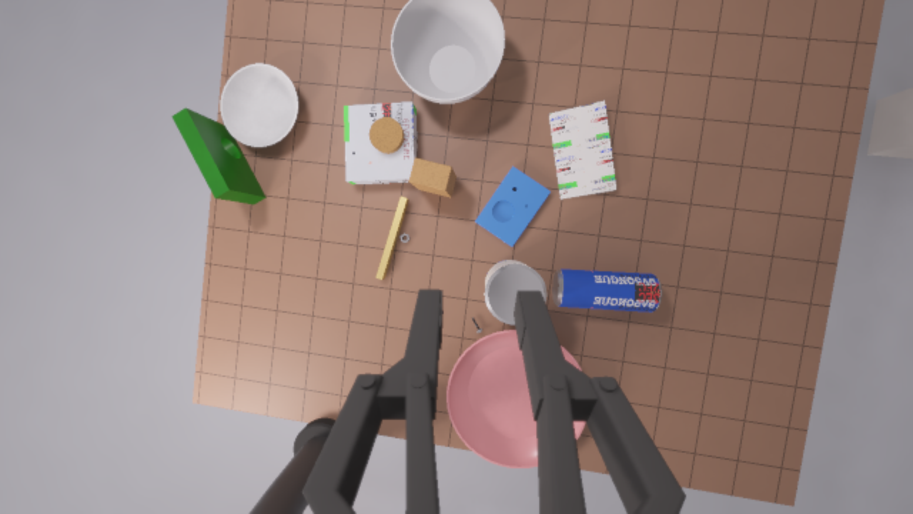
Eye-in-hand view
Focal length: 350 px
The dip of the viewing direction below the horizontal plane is 85°.
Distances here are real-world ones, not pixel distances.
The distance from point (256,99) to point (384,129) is 22.6 centimetres.
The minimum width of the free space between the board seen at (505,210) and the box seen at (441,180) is 5.0 centimetres.
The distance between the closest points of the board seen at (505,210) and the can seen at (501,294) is 1.9 centimetres.
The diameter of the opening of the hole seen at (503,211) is 3.2 centimetres.
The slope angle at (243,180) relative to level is 90°.
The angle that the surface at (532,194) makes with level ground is 0°.
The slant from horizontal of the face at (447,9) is 63°.
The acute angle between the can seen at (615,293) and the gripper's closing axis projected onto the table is 2°.
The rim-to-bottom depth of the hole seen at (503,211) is 0.5 centimetres.
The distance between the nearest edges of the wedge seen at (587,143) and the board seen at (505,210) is 1.4 centimetres.
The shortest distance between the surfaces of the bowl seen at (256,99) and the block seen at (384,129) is 6.8 centimetres.
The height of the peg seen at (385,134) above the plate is 1.2 centimetres.
